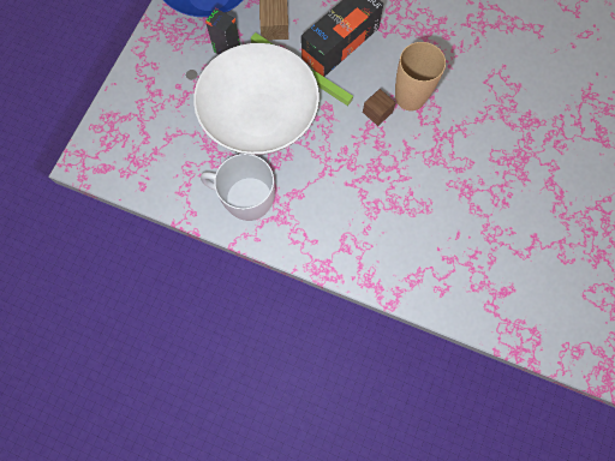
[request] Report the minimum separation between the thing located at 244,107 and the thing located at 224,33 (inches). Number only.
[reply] 0.7
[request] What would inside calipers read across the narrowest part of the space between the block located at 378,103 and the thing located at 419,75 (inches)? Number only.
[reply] 0.5
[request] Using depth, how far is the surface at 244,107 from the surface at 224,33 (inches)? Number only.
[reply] 4.6
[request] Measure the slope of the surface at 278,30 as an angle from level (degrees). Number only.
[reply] 88
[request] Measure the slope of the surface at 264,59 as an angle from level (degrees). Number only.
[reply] 59
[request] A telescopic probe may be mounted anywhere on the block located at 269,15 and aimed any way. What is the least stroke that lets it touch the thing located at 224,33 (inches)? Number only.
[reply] 1.5
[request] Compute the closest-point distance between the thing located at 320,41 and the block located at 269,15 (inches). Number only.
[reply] 1.7
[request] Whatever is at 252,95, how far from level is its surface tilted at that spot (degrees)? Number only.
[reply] 5
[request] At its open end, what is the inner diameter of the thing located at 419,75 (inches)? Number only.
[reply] 2.5
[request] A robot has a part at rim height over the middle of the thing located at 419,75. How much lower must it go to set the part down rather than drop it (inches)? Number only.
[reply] 3.9
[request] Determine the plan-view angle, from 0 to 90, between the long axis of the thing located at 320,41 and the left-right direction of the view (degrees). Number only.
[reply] 45
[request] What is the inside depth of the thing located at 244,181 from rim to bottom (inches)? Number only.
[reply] 2.8
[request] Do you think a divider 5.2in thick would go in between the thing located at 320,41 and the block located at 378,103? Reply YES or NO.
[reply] NO
